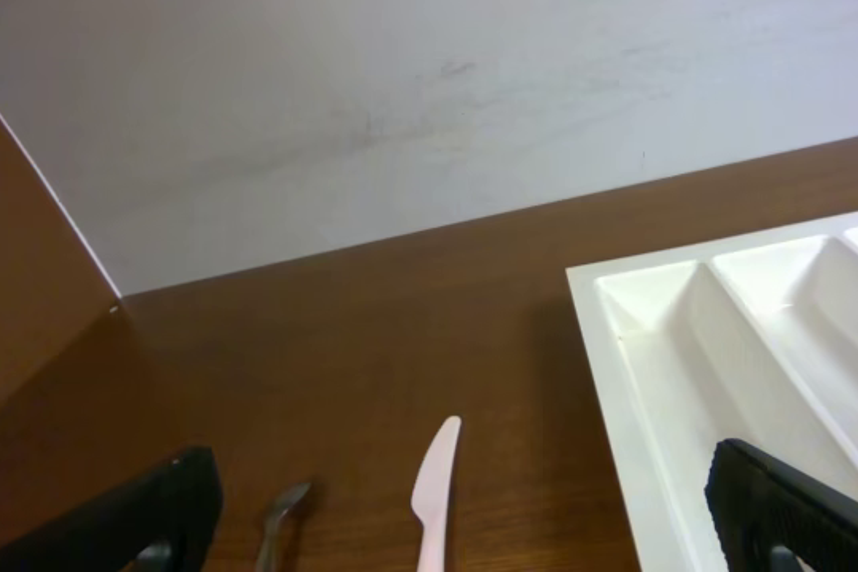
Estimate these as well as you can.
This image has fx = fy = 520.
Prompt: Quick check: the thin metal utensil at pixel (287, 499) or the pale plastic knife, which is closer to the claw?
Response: pale plastic knife

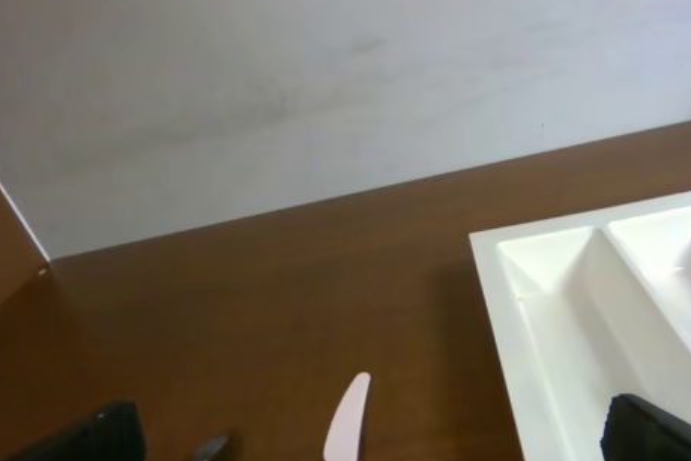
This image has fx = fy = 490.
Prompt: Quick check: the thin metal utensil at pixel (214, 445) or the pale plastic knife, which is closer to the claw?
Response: pale plastic knife

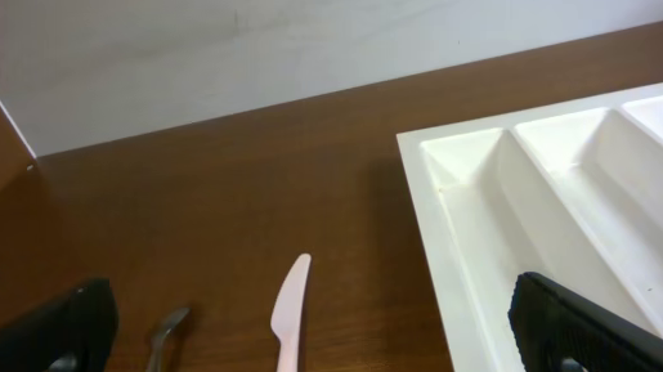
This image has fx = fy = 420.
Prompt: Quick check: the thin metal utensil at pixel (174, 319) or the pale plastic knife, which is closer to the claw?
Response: pale plastic knife

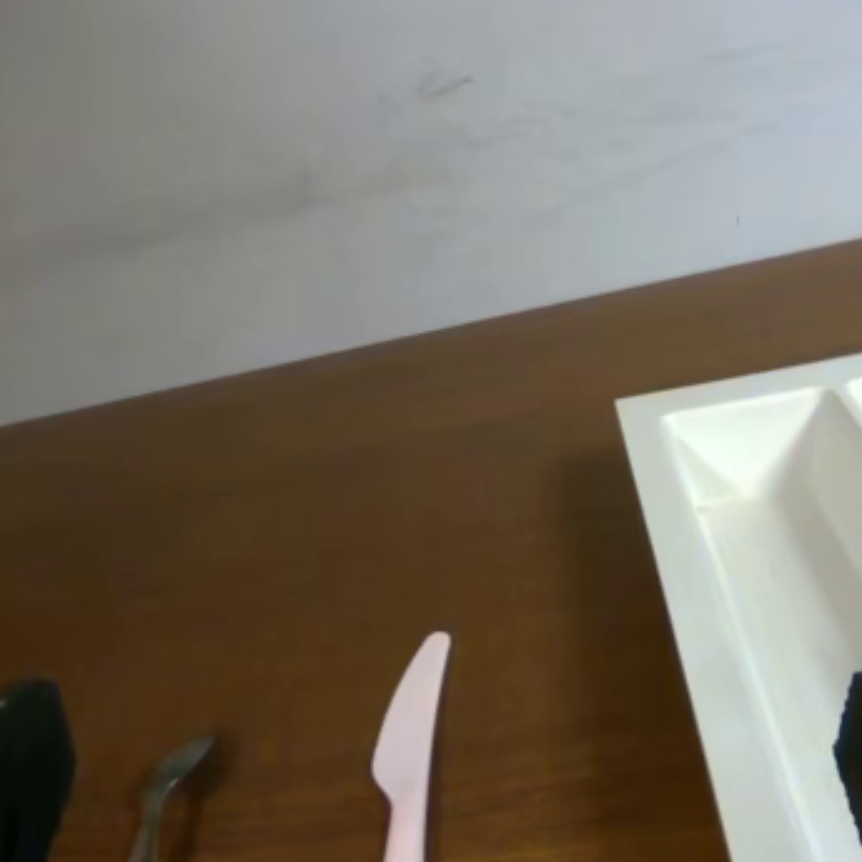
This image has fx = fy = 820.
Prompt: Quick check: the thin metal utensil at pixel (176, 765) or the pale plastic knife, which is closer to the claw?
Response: pale plastic knife

